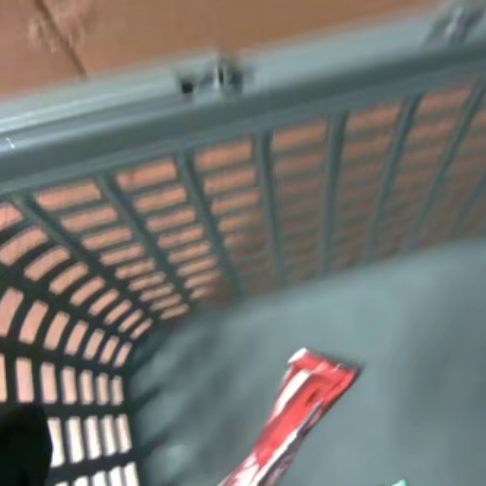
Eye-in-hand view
Euclidean distance to the red wrapper at (x=317, y=381) from fingertips (cm): 27.7
the basket at (x=92, y=243) horizontal offset from tool tip (cm): left by 9.9
the basket at (x=92, y=243) depth value (cm): 25.6
